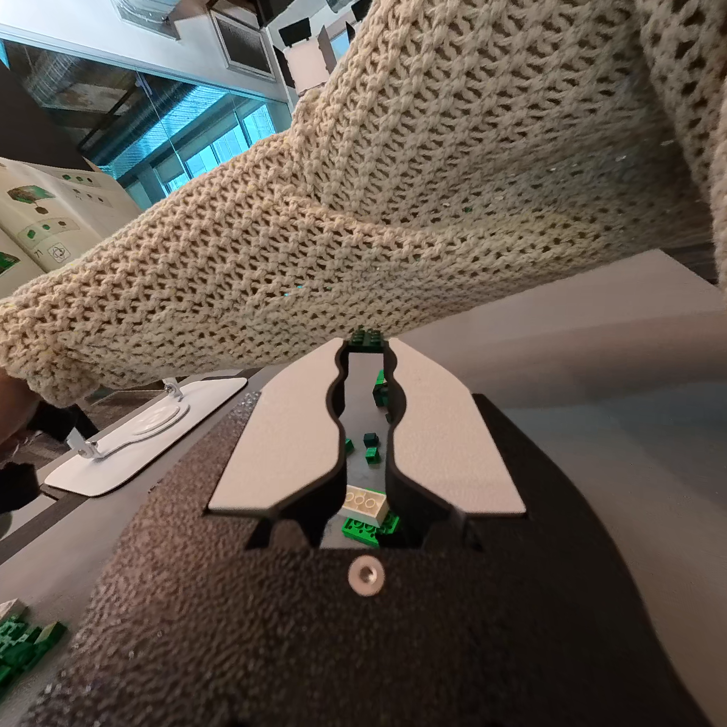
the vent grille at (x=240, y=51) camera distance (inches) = 125.5
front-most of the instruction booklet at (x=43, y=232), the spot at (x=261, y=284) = spot at (x=261, y=284)
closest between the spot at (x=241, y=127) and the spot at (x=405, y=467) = spot at (x=405, y=467)
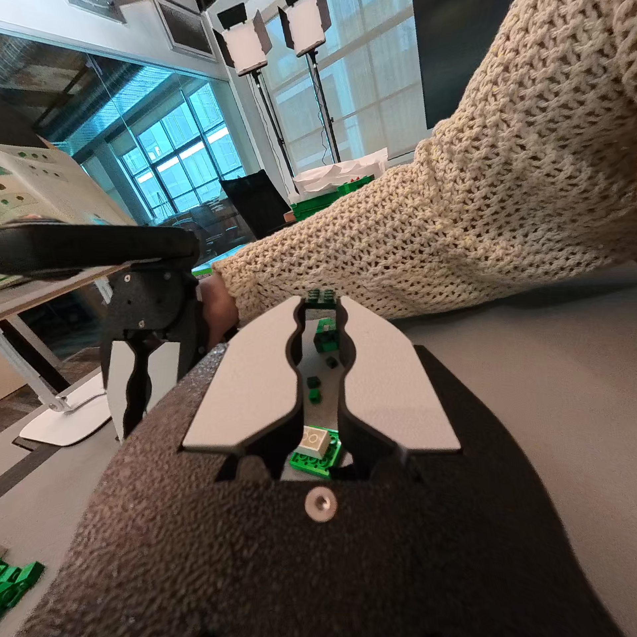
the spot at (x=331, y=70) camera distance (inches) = 139.4
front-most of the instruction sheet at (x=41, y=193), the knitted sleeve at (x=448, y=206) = knitted sleeve
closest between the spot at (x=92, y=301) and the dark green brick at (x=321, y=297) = dark green brick at (x=321, y=297)
